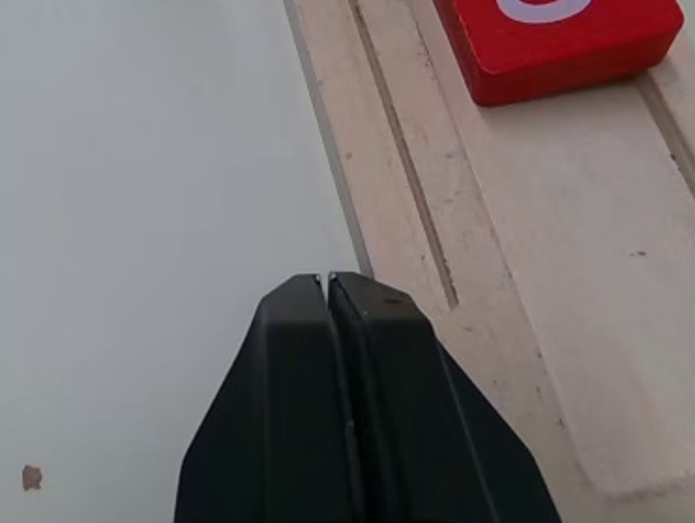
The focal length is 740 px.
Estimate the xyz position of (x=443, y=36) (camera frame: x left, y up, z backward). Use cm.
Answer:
(-1.6, 3.9, -12.8)

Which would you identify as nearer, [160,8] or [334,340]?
[334,340]

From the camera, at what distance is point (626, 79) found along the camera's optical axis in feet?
0.427

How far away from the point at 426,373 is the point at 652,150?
75 millimetres

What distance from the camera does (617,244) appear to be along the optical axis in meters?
0.116

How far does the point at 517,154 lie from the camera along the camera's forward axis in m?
0.124

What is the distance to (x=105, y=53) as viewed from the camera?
0.431 ft

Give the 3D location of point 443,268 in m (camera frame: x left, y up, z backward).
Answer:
(-0.013, -0.001, -0.109)

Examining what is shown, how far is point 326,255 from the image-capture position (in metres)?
0.119

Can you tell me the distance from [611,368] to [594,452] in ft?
0.041

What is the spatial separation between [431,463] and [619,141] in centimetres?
8.1

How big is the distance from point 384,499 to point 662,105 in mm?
93

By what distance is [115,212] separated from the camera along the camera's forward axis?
4.68 inches

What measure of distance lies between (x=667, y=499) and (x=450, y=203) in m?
0.049

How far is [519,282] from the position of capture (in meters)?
0.112

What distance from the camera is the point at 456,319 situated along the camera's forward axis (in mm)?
106

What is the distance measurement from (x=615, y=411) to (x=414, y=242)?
1.40 inches

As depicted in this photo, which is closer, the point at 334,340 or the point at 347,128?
the point at 334,340

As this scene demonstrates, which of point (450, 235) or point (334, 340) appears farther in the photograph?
point (450, 235)

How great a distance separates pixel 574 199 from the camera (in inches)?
4.73

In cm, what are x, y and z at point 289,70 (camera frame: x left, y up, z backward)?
(1.0, 3.4, -13.1)
